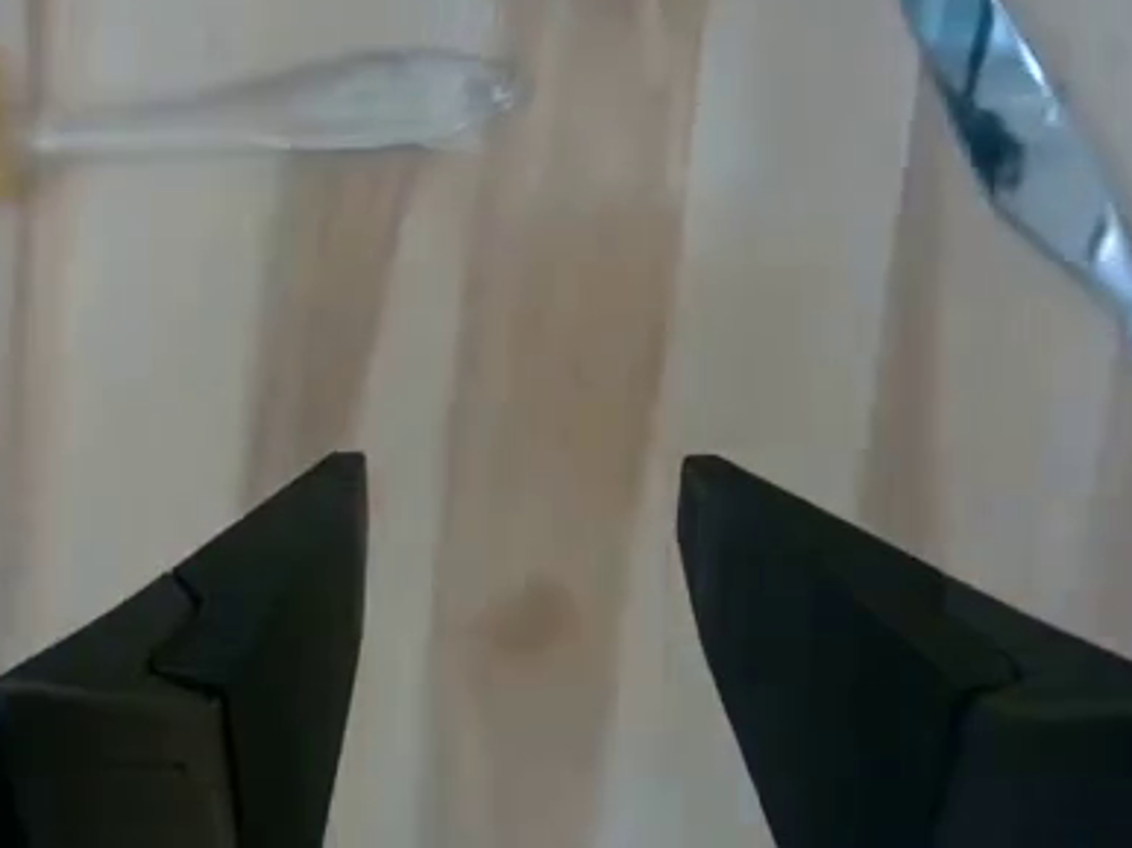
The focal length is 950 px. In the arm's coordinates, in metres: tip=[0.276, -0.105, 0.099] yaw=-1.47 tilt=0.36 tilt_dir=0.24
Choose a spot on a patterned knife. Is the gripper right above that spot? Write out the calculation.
Patterned knife: pixel (1092, 233)
Spot straight below the gripper: (511, 419)
Error right in the image ≈ 0.117 m
Error up in the image ≈ 0.038 m
Image right, in the arm's axes = (cos(yaw), sin(yaw)) = (cos(-1.47), sin(-1.47)) = (0.101, -0.995)
Image up, in the arm's axes = (-sin(yaw), cos(yaw)) = (0.995, 0.101)
Move = error right × image right + error up × image up = 0.117 × (0.101, -0.995) + 0.038 × (0.995, 0.101) = (0.050, -0.113) m
Target = tip + move = (0.276, -0.105) + (0.050, -0.113) = (0.326, -0.218) m
Length of the move = √(0.050² + (-0.113)²) = 0.124 m
Lined up (within 0.02 m)? 0.124 ≥ 0.02, so no
